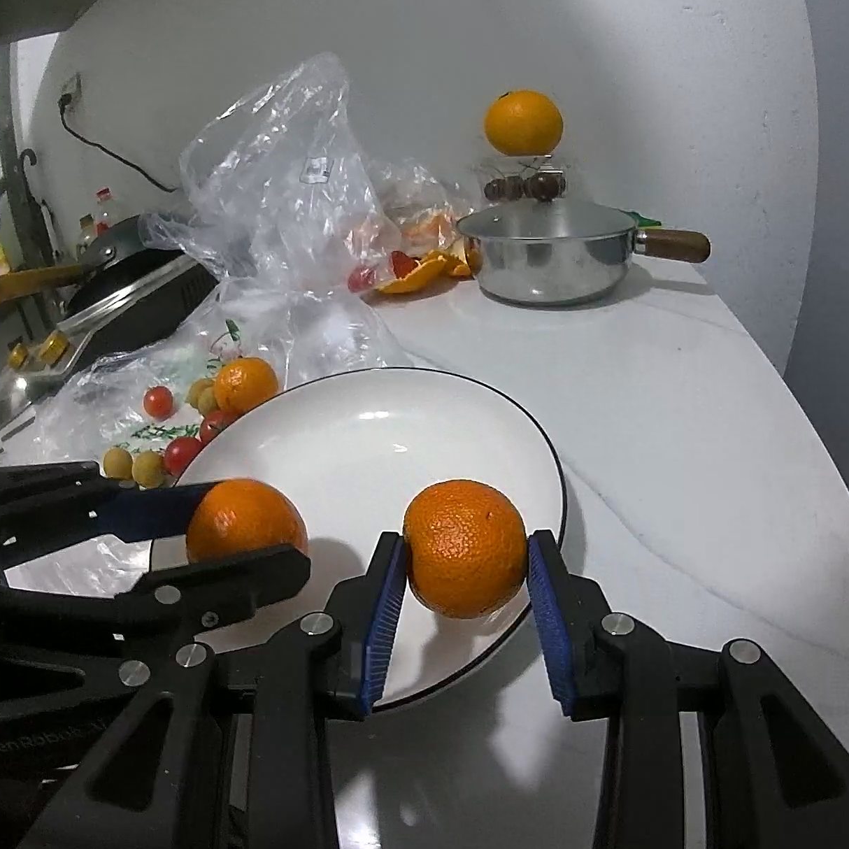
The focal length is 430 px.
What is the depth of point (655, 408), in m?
0.231
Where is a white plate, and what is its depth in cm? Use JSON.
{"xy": [349, 443], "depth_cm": 22.1}
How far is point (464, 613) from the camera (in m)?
0.109
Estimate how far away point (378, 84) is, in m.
0.483
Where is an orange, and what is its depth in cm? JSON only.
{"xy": [465, 535], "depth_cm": 10.7}
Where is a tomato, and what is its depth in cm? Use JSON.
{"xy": [182, 450], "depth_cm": 22.0}
